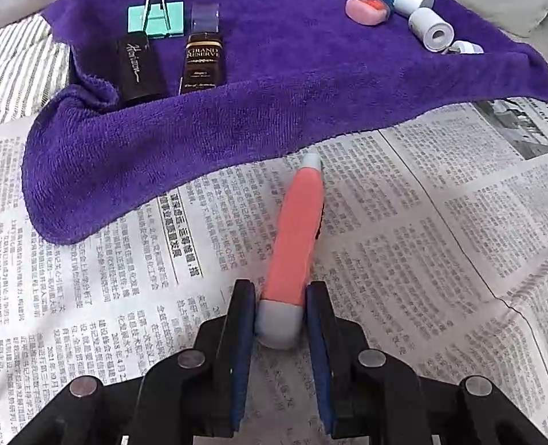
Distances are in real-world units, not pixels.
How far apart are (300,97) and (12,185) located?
150 mm

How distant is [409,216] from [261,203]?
2.70 inches

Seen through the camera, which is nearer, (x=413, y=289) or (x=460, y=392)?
(x=460, y=392)

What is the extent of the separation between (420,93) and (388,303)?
12.5 cm

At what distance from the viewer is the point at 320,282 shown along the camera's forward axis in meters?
0.12

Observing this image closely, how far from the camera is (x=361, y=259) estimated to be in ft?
0.46

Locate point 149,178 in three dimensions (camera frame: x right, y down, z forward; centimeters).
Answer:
(-5.3, -1.8, 14.3)

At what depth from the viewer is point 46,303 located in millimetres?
115

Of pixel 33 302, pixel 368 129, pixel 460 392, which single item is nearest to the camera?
pixel 460 392

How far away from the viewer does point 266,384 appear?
0.11 metres

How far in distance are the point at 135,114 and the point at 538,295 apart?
19.6 centimetres

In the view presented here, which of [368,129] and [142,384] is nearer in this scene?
[142,384]

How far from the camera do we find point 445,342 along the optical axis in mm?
119

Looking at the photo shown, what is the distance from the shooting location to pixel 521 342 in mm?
117

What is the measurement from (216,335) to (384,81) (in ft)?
0.47

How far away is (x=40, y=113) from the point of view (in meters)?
0.12

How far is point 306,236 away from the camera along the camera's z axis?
0.13 metres

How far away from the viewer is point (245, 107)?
0.14 meters

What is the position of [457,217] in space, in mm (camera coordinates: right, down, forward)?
(91, -2, 157)

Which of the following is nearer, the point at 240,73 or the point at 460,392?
the point at 460,392

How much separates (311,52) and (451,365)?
0.667 feet

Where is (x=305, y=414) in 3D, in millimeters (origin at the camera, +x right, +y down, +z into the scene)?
(10, 63, 103)

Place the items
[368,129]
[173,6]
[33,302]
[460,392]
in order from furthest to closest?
[173,6] → [368,129] → [33,302] → [460,392]
